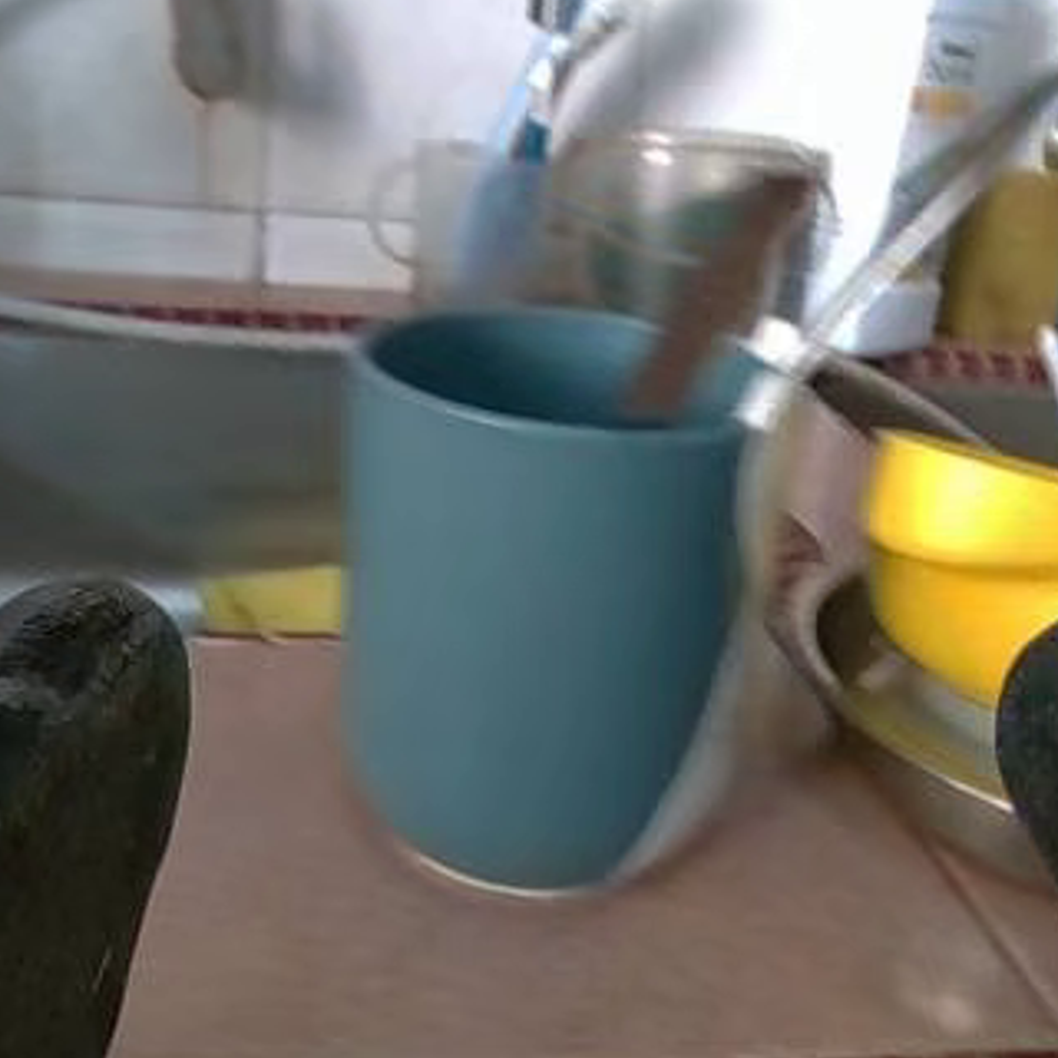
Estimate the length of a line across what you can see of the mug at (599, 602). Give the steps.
True size ≈ 7.0 cm
Opposite edges: (346, 599), (749, 604)
Size in the image = √((749 − 346)² + (604 − 599)²) = 403 px
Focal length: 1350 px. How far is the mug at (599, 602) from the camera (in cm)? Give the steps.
Distance = focal length × true size / size in the image = 1350 × 7.0 / 403 = 23.4 cm
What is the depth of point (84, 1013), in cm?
8.1
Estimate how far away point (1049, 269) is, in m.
0.731
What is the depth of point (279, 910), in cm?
23.3
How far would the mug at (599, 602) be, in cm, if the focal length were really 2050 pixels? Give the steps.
Distance = focal length × true size / size in the image = 2050 × 7.0 / 403 = 35.6 cm
